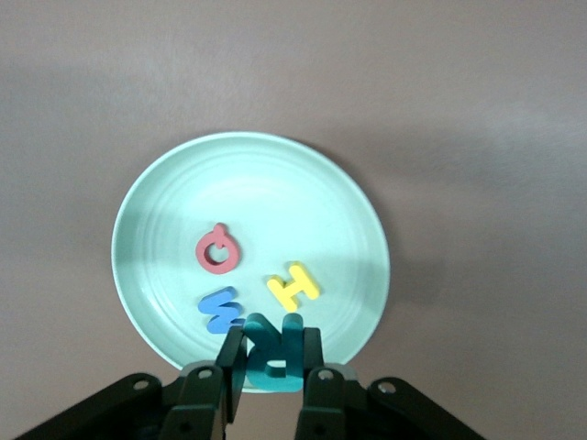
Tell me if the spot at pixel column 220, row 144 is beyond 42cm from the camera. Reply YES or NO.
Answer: NO
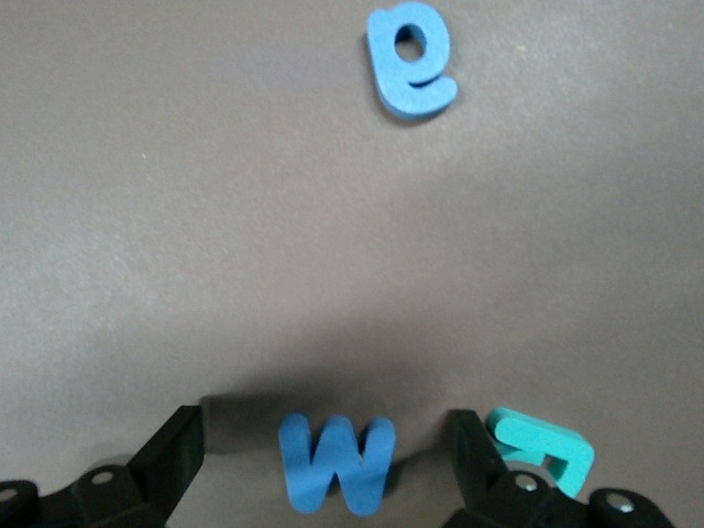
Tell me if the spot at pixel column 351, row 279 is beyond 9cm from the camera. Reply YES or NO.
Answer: YES
